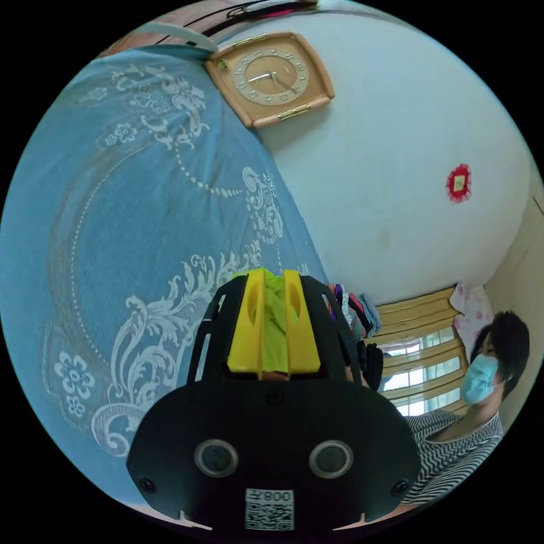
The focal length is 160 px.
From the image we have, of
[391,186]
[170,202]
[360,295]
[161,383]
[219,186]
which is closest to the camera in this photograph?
[161,383]

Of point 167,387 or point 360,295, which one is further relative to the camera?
point 360,295

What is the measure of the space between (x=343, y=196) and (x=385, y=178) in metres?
0.351

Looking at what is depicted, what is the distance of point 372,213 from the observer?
1.085 metres

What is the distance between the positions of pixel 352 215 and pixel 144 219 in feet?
4.303

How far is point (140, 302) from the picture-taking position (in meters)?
0.176

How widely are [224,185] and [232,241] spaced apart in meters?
0.173

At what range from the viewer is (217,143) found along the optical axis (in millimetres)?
384

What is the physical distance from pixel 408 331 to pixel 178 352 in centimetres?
295.6

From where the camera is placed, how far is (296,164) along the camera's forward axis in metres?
0.861

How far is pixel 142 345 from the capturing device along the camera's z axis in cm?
16.2

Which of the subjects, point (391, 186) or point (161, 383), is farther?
point (391, 186)

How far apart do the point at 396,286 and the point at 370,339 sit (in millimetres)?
925

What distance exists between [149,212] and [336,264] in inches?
65.96

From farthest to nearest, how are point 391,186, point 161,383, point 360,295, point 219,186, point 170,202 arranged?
point 360,295 > point 391,186 > point 219,186 > point 170,202 > point 161,383

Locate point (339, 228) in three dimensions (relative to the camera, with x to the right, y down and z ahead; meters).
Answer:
(0.548, -0.411, 1.250)

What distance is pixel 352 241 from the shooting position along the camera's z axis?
134.6 centimetres

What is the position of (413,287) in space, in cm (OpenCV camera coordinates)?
(213.2, 16.8, 188.0)

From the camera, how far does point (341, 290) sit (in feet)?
5.181

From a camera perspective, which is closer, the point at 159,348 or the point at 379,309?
the point at 159,348

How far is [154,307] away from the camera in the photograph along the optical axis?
0.640 ft

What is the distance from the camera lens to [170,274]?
0.761 feet

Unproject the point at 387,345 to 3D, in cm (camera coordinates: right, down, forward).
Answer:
(183.9, 112.3, 204.3)
